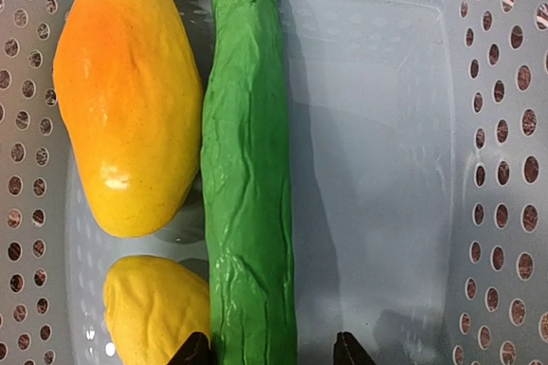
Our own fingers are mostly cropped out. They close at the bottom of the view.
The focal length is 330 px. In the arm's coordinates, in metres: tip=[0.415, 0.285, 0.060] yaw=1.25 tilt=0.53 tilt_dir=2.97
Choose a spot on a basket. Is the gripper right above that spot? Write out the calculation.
Basket: at (434, 66)
Where the gripper would land: (272, 348)
Offset right in the picture ≈ 0.073 m
Offset up in the picture ≈ 0.109 m
Picture right, in the arm's axes = (cos(yaw), sin(yaw)) = (cos(1.25), sin(1.25)) = (0.315, 0.949)
Picture up, in the arm's axes = (-sin(yaw), cos(yaw)) = (-0.949, 0.315)
Move = offset right × picture right + offset up × picture up = 0.073 × (0.315, 0.949) + 0.109 × (-0.949, 0.315) = (-0.080, 0.104) m
Target = tip + move = (0.415, 0.285) + (-0.080, 0.104) = (0.335, 0.389) m
Distance to move = √((-0.080)² + 0.104²) = 0.131 m
Lined up (within 0.02 m)? 0.131 ≥ 0.02, so no
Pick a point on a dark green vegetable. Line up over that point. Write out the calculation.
Dark green vegetable: at (245, 126)
Where the gripper would land: (272, 348)
Offset right in the picture ≈ -0.009 m
Offset up in the picture ≈ 0.071 m
Picture right, in the arm's axes = (cos(yaw), sin(yaw)) = (cos(1.25), sin(1.25)) = (0.315, 0.949)
Picture up, in the arm's axes = (-sin(yaw), cos(yaw)) = (-0.949, 0.315)
Move = offset right × picture right + offset up × picture up = -0.009 × (0.315, 0.949) + 0.071 × (-0.949, 0.315) = (-0.070, 0.014) m
Target = tip + move = (0.415, 0.285) + (-0.070, 0.014) = (0.345, 0.299) m
Distance to move = √((-0.070)² + 0.014²) = 0.071 m
Lined up already (within 0.02 m)? 0.071 ≥ 0.02, so no
